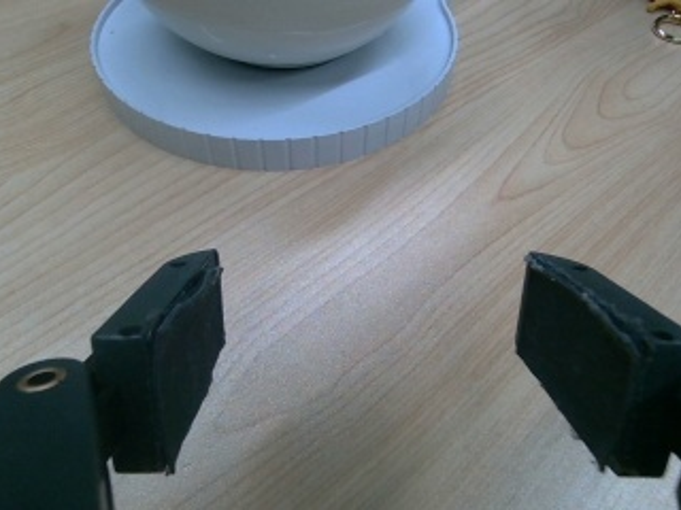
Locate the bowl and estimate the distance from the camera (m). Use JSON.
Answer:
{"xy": [275, 28], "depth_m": 0.162}

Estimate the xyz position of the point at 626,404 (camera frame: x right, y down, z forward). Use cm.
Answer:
(4.2, 2.2, 6.8)

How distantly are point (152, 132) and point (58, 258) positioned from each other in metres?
0.060

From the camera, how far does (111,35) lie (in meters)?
0.205

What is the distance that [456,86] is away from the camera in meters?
0.217

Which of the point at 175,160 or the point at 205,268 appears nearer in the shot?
the point at 205,268

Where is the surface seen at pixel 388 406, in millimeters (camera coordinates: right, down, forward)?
(13, 43, 131)

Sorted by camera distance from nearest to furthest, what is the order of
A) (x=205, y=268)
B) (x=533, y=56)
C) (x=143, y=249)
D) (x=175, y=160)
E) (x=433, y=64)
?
1. (x=205, y=268)
2. (x=143, y=249)
3. (x=175, y=160)
4. (x=433, y=64)
5. (x=533, y=56)

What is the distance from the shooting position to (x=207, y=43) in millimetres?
173

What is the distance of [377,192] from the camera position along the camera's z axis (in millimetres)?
176

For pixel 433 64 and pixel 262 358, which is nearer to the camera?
pixel 262 358

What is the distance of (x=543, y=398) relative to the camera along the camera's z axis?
13.5 cm

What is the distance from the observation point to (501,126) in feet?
0.663

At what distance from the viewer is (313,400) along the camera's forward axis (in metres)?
0.130

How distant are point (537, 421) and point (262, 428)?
7.7 cm

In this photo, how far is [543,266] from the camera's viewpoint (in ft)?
0.300

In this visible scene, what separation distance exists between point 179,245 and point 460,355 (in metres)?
0.099

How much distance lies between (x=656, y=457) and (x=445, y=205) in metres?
0.116
